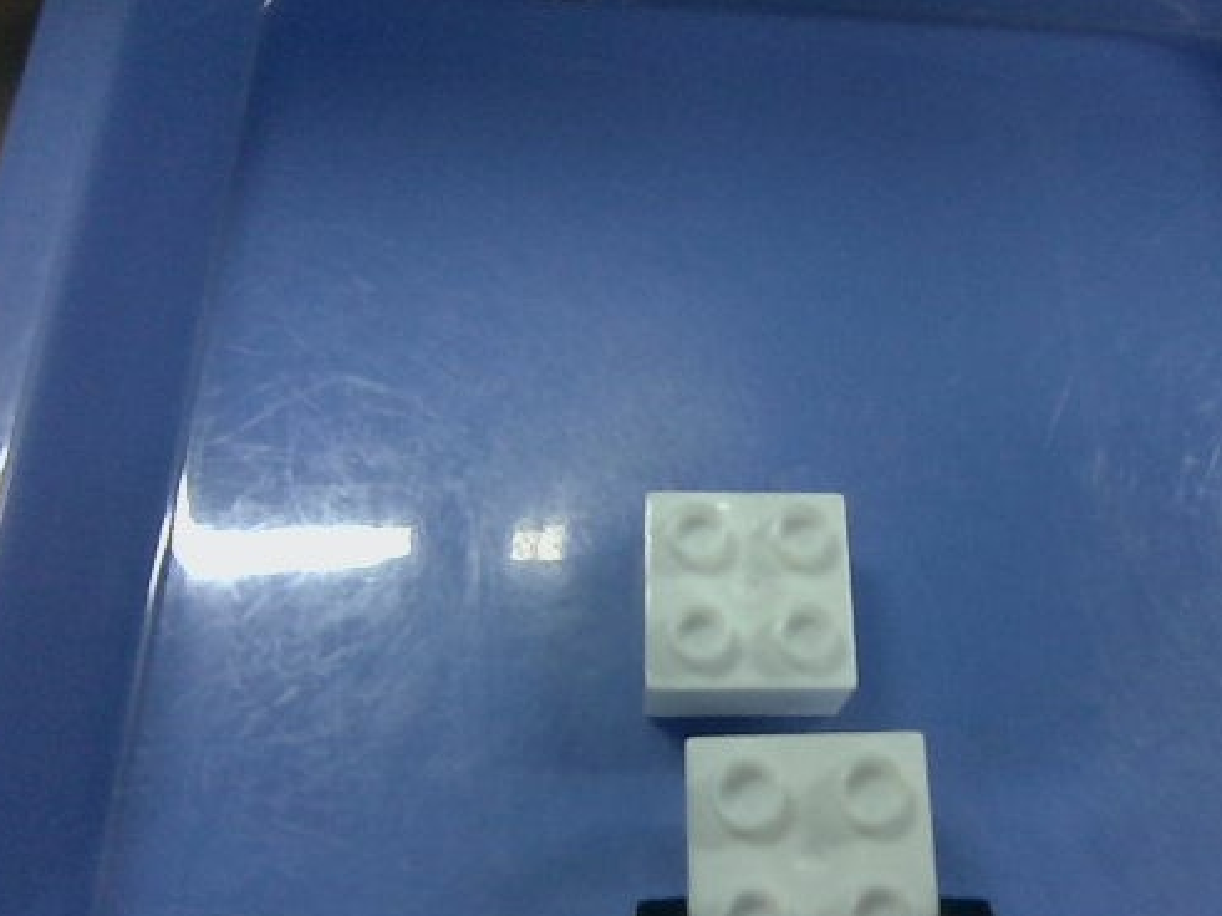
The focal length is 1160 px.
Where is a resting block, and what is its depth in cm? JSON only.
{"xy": [750, 601], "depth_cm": 17.6}
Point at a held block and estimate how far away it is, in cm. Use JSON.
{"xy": [815, 862], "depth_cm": 14.6}
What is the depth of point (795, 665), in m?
0.173
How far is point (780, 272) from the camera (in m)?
0.221
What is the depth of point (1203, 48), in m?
0.249
